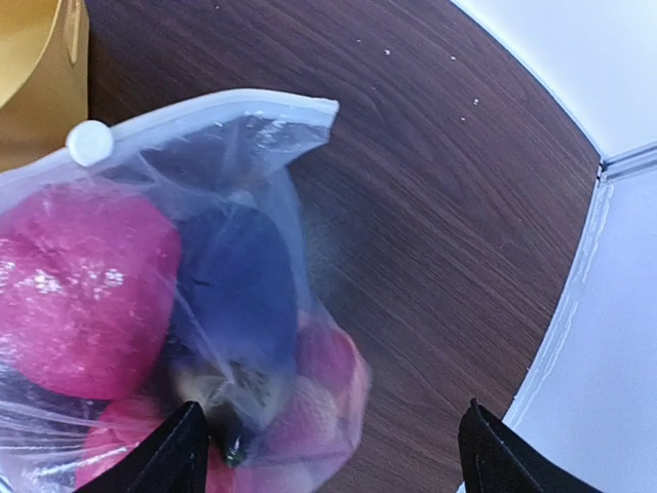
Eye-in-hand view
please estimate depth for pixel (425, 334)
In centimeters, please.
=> approximately 29.4 centimeters
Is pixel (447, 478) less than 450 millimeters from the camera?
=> yes
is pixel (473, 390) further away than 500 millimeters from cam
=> no
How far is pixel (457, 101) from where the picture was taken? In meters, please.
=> approximately 0.337 meters
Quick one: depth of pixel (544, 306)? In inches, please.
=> approximately 13.2 inches
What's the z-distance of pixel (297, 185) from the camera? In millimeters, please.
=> approximately 281 millimeters
